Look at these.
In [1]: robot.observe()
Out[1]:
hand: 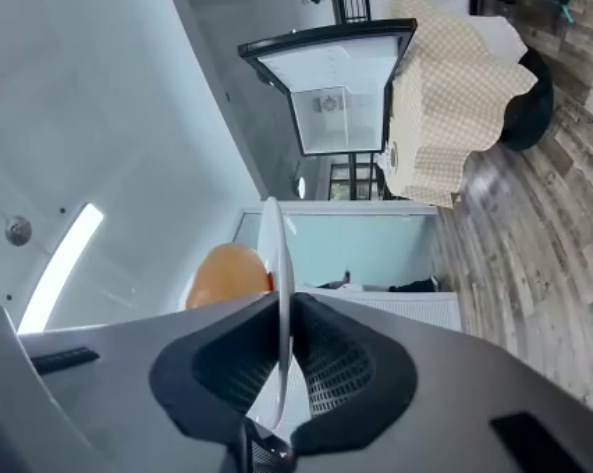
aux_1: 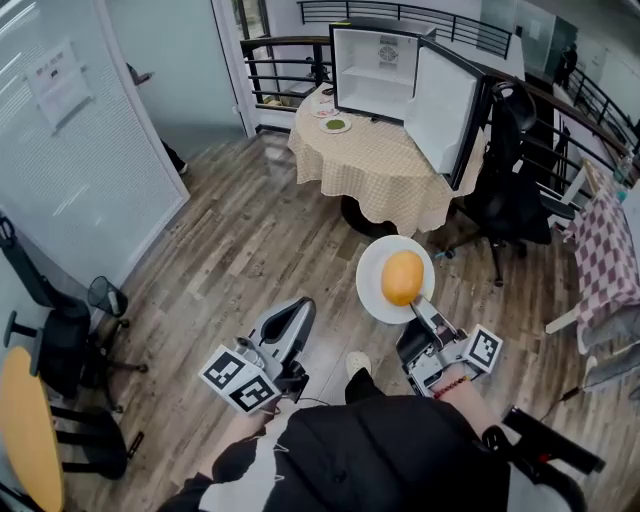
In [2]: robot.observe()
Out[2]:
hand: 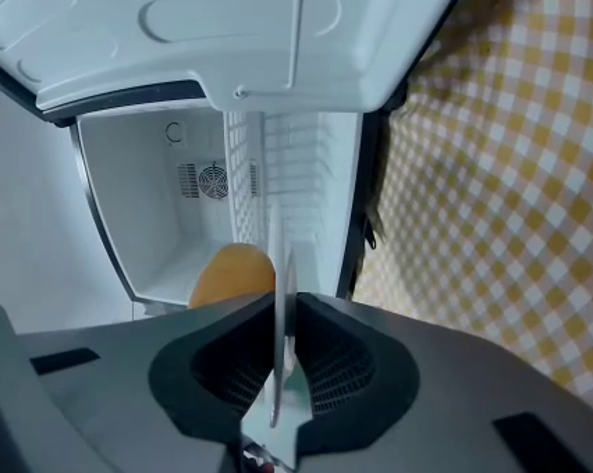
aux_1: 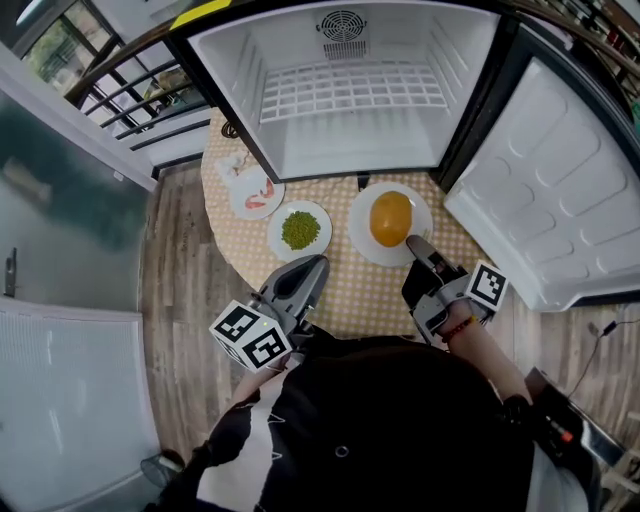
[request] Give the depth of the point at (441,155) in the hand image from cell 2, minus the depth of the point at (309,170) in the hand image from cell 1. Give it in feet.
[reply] -17.3 feet
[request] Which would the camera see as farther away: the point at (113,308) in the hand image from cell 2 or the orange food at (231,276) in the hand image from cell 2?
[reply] the point at (113,308) in the hand image from cell 2
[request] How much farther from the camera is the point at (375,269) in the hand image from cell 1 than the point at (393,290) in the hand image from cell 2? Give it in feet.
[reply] 6.2 feet
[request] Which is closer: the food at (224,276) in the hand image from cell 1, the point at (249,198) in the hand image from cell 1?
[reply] the food at (224,276) in the hand image from cell 1
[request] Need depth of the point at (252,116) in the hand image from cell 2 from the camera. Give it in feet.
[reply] approximately 1.3 feet
